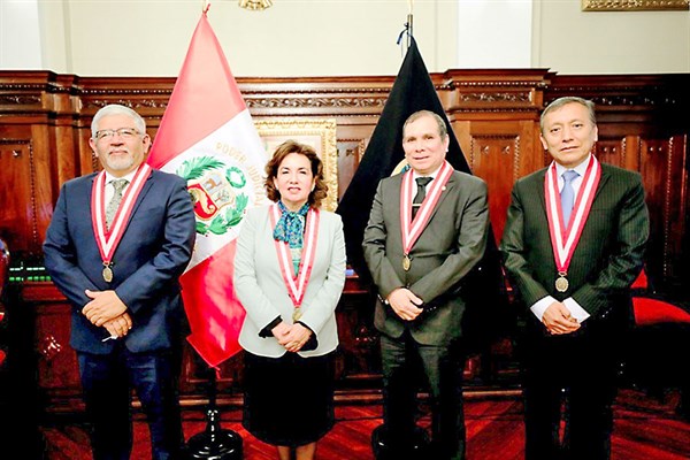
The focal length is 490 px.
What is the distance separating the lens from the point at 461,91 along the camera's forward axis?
134 inches

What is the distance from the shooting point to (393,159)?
232cm

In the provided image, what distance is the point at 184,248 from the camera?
1.96 meters

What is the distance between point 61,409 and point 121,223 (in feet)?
5.65

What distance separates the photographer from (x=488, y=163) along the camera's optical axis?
3.46 meters

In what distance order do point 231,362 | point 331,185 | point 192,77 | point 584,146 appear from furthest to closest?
point 331,185, point 231,362, point 192,77, point 584,146

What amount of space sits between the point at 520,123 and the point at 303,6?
1.84 m

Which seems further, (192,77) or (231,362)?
(231,362)

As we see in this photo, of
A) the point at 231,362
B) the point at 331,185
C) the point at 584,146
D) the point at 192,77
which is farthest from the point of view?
the point at 331,185

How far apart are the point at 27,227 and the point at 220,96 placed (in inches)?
77.8

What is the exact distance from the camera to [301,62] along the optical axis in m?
3.73

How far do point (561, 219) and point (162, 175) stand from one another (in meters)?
1.61

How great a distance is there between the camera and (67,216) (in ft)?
6.40

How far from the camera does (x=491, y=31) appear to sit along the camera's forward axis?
343 cm

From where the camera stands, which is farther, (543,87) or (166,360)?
(543,87)

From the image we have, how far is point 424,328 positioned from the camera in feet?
6.39

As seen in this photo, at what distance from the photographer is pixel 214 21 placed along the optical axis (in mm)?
3646

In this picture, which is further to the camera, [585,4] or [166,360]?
[585,4]

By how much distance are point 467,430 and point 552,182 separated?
1.52 metres

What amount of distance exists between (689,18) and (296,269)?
3.86 meters

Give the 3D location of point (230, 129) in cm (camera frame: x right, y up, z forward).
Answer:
(-57, 50, 240)

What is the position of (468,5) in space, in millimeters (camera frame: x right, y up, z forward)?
(865, 1572, 3400)

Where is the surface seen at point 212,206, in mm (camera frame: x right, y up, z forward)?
(-637, 113, 2332)
